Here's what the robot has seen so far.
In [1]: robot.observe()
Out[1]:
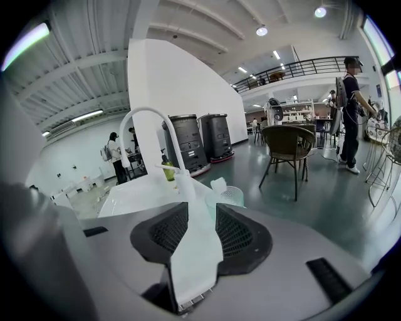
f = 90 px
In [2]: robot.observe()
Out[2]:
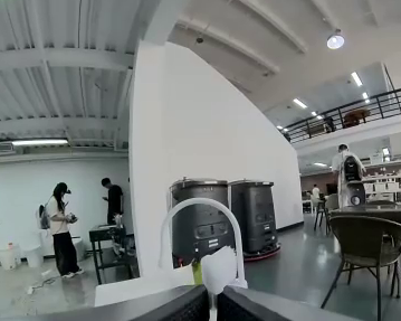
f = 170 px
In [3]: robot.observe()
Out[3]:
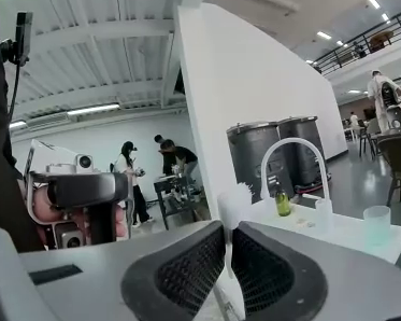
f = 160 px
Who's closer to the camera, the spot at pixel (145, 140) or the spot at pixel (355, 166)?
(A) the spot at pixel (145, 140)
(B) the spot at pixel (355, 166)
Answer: B
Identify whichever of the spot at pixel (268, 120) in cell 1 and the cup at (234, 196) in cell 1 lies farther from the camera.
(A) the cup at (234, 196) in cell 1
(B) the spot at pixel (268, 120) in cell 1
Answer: B
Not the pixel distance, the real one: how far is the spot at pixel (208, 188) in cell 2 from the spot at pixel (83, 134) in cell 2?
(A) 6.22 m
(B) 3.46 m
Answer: B
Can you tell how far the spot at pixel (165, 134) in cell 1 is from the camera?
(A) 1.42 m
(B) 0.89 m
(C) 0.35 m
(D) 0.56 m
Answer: A
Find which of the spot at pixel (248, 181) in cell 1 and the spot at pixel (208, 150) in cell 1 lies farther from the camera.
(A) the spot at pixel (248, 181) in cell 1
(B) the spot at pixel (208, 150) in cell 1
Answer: B
